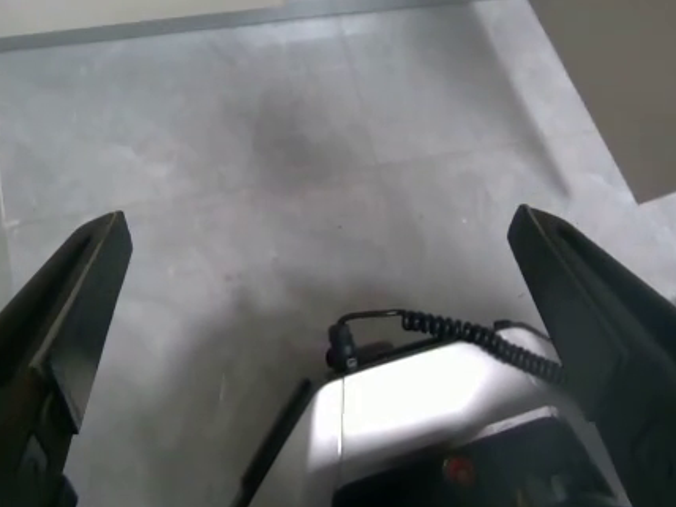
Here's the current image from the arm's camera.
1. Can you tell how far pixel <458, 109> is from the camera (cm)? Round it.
Estimated at 90 centimeters.
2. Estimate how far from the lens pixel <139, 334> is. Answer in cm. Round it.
About 68 centimeters from the camera.
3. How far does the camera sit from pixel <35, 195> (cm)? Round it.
The camera is 67 centimeters from pixel <35, 195>.
